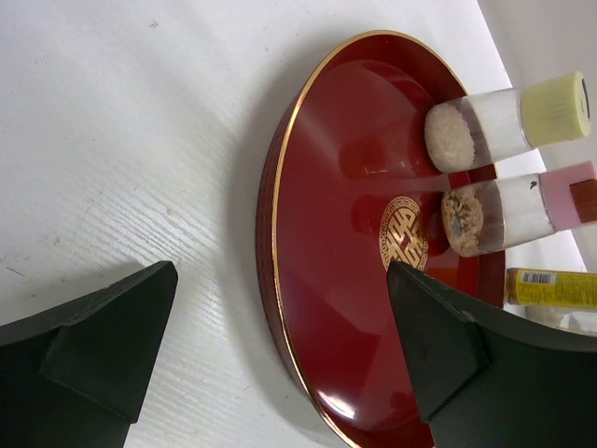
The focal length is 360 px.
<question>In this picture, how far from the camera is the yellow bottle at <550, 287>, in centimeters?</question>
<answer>38.8 centimeters</answer>
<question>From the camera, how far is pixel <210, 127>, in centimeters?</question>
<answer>18.5 centimeters</answer>
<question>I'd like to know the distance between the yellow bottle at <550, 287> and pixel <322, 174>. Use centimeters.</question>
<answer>31.9 centimeters</answer>
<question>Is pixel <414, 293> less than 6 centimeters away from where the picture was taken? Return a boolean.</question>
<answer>false</answer>
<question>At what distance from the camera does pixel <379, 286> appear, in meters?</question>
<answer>0.264 meters</answer>
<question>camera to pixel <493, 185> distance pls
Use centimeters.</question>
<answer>29.5 centimeters</answer>
